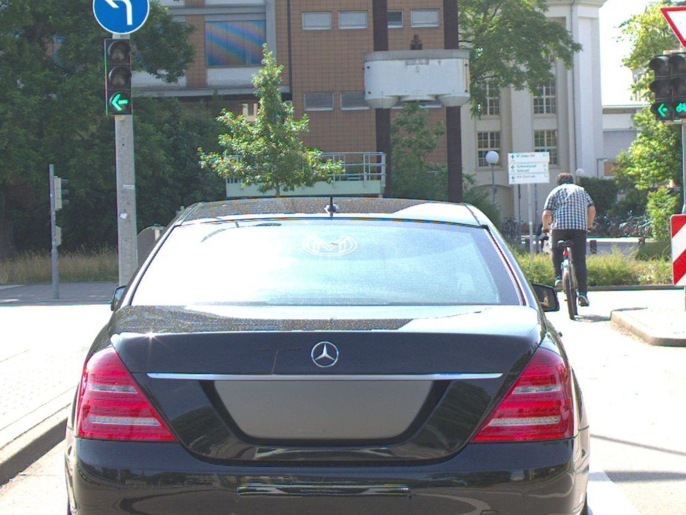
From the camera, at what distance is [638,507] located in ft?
31.5

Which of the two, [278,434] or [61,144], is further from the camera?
[61,144]

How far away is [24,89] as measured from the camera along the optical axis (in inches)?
2334

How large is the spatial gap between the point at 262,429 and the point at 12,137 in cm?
5232

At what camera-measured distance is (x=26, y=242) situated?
64024 mm

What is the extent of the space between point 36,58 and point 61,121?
4368 mm

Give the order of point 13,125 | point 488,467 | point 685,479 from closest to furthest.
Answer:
1. point 488,467
2. point 685,479
3. point 13,125

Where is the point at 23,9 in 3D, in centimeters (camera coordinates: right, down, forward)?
(-973, -748, 5845)

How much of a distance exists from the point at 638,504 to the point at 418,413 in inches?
158

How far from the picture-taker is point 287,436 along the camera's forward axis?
6.04 meters

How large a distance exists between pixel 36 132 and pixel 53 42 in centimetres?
1317

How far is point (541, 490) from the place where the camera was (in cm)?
599

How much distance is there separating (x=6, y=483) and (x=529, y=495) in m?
4.63

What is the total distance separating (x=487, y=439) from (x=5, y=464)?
4.97 metres

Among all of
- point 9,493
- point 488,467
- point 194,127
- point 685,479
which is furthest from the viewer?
point 194,127

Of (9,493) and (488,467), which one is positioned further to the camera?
(9,493)

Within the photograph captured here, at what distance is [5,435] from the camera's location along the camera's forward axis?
38.1 feet

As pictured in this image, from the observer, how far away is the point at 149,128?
201 ft

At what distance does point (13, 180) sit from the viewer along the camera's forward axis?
63828 mm

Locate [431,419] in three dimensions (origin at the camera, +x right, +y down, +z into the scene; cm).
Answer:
(28, 51, 601)

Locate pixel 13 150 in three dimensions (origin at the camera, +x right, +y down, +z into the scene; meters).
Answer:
(-9.91, -3.20, 57.75)

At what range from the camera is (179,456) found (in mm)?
6062

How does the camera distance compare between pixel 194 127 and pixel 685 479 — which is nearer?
pixel 685 479
